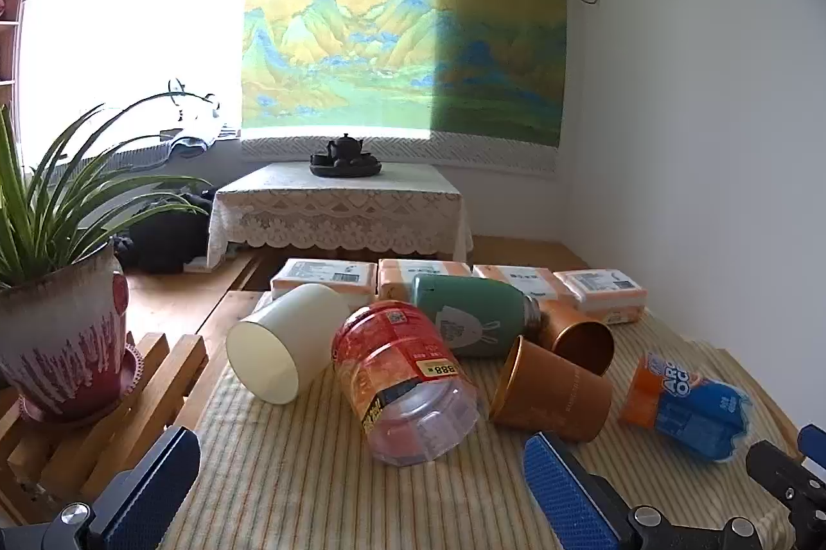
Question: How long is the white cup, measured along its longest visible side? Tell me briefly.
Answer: It comes to about 11.4 centimetres.

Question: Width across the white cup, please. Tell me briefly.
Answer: It's about 6.8 centimetres across.

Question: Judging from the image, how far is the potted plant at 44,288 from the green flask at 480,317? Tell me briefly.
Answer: About 36.1 centimetres.

